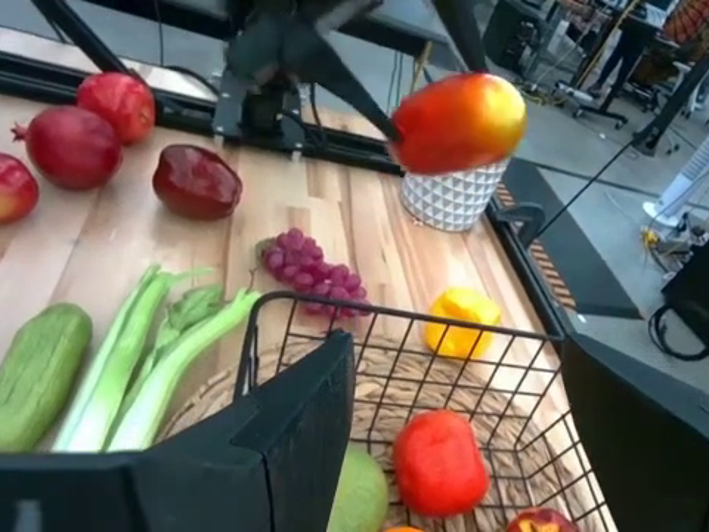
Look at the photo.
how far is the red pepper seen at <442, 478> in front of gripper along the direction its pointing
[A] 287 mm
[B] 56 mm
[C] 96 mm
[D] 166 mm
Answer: D
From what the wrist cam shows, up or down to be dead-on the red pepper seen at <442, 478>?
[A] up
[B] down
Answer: B
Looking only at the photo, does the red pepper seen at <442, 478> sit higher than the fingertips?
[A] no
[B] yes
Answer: A
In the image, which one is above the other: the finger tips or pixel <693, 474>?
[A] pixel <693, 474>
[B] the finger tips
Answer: B
